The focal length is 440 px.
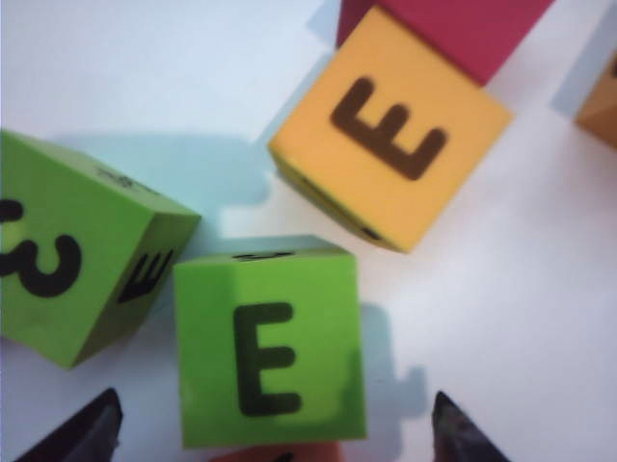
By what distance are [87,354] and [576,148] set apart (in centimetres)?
18.9

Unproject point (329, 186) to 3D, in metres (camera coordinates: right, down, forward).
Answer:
(0.004, -0.013, 0.123)

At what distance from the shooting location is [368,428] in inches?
6.76

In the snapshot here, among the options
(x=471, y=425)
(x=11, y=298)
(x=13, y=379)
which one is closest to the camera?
(x=471, y=425)

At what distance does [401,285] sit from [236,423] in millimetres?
82

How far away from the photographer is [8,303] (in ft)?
0.388

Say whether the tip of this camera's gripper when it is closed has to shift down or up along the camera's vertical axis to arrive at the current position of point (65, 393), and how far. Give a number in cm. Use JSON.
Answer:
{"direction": "down", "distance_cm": 2.4}

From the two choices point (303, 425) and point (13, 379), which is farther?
point (13, 379)

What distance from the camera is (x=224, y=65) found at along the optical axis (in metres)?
0.172

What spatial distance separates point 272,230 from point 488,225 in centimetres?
8.5

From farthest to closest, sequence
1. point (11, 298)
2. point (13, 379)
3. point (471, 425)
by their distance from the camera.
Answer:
point (13, 379) > point (11, 298) > point (471, 425)

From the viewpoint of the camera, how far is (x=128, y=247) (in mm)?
120

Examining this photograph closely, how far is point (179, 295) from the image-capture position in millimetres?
122

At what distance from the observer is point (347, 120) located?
0.404 feet

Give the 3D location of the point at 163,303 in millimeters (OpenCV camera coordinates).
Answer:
(-60, 28, 170)

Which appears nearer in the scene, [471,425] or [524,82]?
[471,425]

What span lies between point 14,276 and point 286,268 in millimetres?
73

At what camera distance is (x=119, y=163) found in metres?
0.170

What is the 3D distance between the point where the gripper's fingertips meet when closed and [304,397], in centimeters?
2.9

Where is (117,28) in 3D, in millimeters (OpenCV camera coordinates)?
(-78, -80, 171)

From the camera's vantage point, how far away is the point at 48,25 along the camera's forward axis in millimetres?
171

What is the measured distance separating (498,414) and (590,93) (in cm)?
13.1

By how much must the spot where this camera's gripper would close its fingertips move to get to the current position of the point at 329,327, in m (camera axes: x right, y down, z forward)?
(0.013, -0.011, 0.027)

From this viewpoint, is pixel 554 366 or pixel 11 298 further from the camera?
pixel 554 366

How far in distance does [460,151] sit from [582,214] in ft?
0.276

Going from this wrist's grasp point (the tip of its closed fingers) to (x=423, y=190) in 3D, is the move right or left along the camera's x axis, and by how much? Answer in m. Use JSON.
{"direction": "right", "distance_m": 0.039}

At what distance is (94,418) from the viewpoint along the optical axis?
0.085 metres
